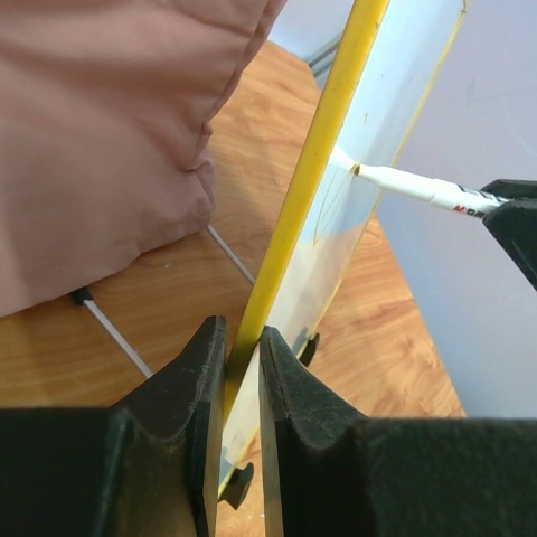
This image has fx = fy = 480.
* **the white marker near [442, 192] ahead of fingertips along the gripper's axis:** 0.054 m
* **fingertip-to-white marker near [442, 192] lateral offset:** right: 0.071 m
